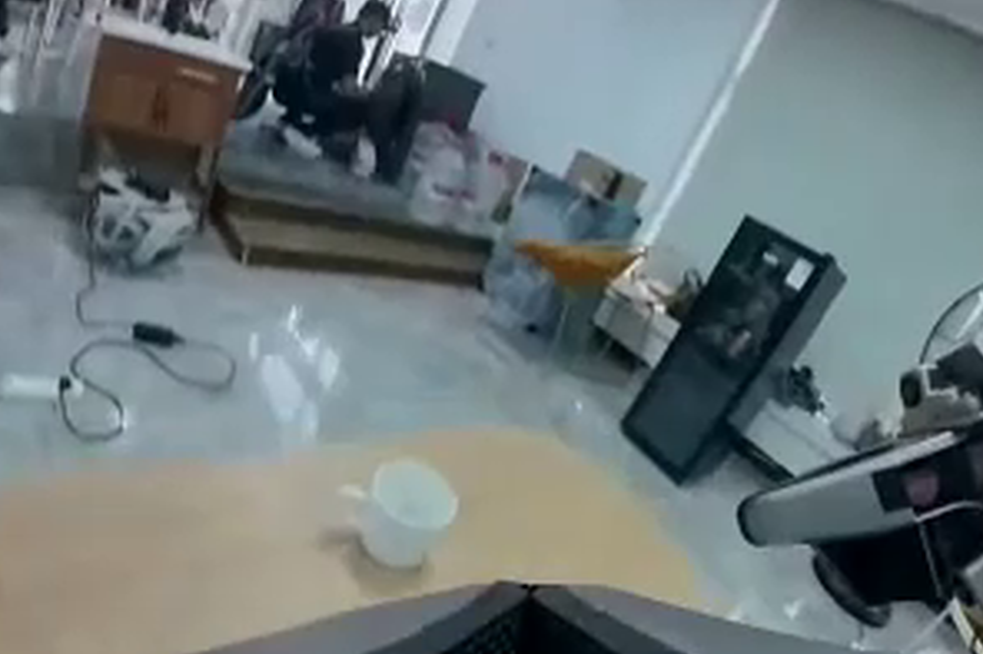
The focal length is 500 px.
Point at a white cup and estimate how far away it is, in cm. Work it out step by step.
Pixel: (406, 506)
Edges: (362, 539), (447, 482)
Size in the image = √((447 - 362)² + (539 - 482)²) = 102 px
Physical size ≈ 12.5 cm
Depth = focal length × physical size / size in the image = 500 × 12.5 / 102 = 61.3 cm
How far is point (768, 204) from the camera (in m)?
2.778
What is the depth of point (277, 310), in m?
1.899
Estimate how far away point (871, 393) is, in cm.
236.1
